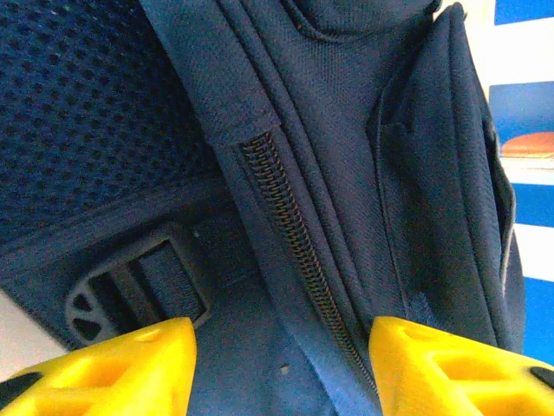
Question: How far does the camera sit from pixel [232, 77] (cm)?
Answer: about 8.1 centimetres

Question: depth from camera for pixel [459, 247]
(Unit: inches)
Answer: about 4.2 inches

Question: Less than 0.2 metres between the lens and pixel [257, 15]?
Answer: yes

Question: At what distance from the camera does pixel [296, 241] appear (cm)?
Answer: about 9.4 centimetres

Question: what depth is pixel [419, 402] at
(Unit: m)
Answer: about 0.063 metres

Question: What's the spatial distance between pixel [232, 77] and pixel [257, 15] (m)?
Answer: about 0.016 metres

